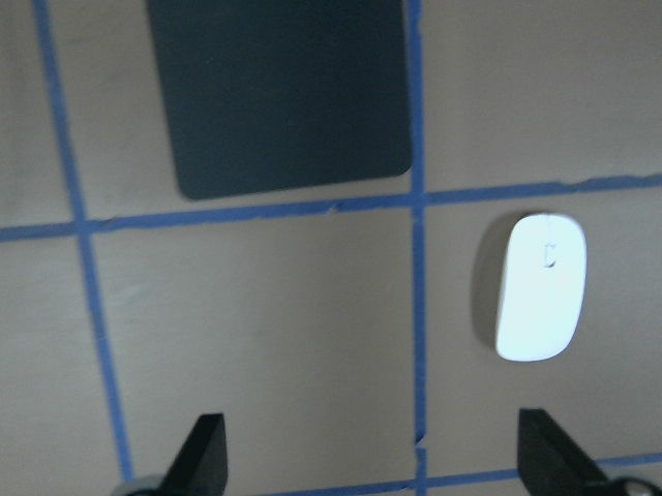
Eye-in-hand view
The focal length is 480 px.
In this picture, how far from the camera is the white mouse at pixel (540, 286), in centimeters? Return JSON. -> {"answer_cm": 35.7}
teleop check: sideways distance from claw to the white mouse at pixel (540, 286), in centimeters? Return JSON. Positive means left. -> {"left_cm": -14.1}
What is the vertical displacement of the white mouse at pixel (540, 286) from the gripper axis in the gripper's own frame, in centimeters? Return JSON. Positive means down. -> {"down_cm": -0.7}
